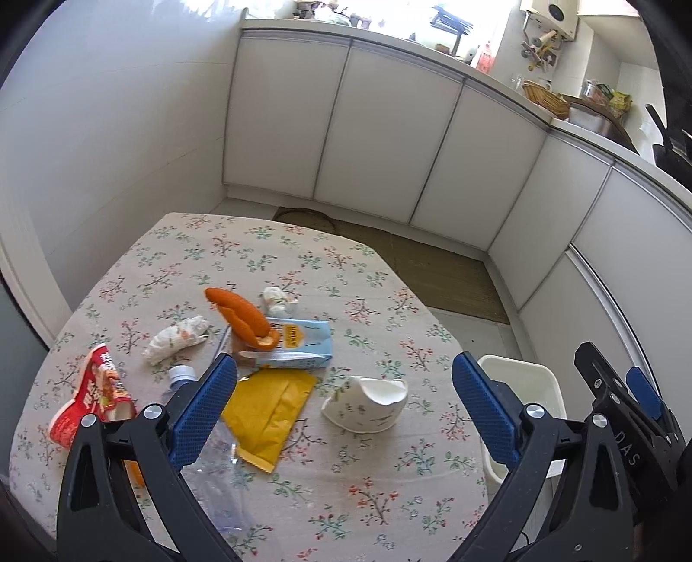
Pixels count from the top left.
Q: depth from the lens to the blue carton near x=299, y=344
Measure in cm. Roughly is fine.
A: 30 centimeters.
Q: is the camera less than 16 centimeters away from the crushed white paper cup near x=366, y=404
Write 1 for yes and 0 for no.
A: 0
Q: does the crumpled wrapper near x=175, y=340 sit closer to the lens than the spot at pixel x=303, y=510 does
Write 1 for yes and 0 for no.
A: 0
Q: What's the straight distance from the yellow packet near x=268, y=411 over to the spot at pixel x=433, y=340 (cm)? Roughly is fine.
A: 27 centimeters.
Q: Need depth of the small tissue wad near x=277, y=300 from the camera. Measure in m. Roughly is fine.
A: 0.34 meters.
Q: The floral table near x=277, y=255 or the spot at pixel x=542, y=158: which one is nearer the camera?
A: The floral table near x=277, y=255.
